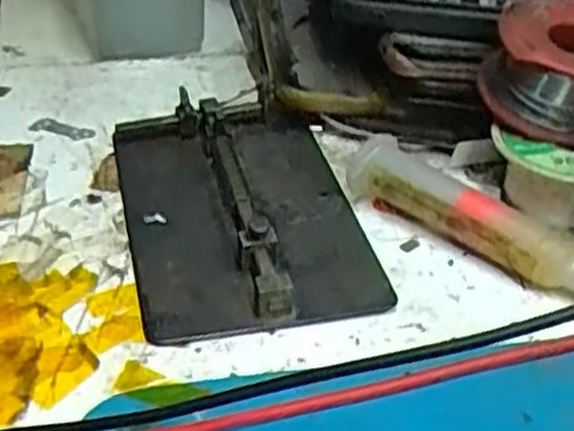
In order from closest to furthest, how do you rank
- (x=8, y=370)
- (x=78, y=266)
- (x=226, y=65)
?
1. (x=8, y=370)
2. (x=78, y=266)
3. (x=226, y=65)

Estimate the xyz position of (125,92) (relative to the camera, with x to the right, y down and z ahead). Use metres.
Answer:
(-0.073, -0.055, 0.364)

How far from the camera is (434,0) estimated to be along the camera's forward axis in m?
0.322

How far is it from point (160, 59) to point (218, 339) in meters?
0.182

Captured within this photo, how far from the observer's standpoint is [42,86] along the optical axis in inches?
14.58

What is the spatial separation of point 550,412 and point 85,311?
0.139 meters

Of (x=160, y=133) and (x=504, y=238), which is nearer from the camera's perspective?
(x=504, y=238)

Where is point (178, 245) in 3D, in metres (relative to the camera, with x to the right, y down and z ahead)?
(-0.036, 0.010, 0.273)

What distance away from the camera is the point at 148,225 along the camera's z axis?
283 millimetres

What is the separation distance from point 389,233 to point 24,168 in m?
0.140

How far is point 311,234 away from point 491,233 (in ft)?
0.197

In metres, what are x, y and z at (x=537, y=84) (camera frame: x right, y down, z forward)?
(0.089, -0.047, 0.294)

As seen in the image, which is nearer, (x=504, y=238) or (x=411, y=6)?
(x=504, y=238)

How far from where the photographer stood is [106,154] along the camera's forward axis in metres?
0.318

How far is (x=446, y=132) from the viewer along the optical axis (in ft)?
1.055

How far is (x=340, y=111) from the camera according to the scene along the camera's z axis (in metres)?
0.330

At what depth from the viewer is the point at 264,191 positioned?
0.976ft

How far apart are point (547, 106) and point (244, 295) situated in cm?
12.9

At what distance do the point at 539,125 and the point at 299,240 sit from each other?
0.305 feet

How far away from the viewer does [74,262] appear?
26.9cm

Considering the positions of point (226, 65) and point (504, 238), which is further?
point (226, 65)

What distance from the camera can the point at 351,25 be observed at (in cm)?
33.2

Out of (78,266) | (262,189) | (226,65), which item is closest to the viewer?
(78,266)
